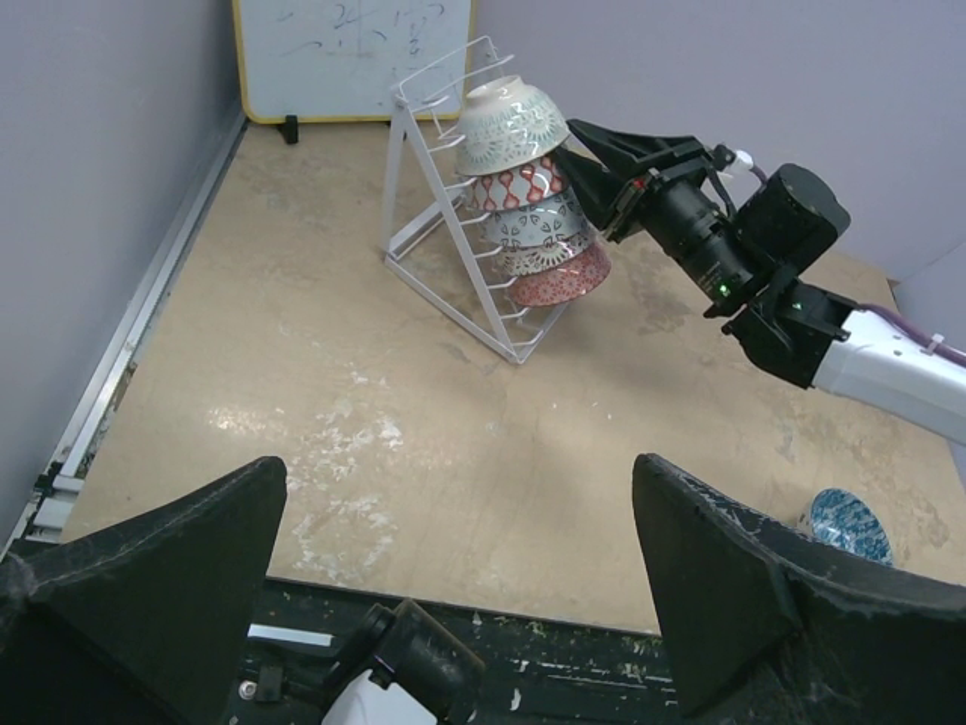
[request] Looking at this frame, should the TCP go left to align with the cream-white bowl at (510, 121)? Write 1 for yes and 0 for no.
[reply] 0
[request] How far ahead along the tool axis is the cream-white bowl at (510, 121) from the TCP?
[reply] approximately 432 millimeters
